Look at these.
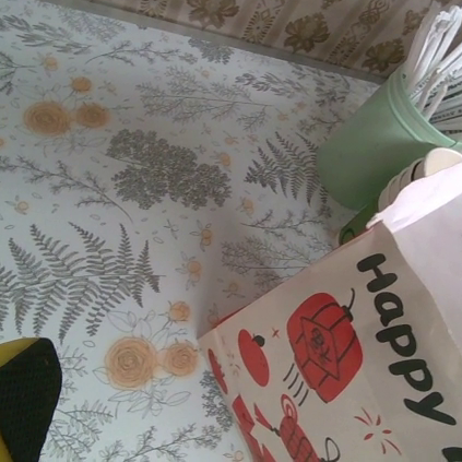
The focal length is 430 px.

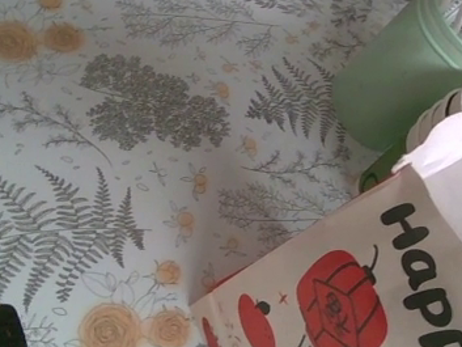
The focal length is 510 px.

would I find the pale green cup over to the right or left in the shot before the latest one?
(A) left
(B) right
B
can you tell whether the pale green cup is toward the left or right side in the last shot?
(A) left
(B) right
B
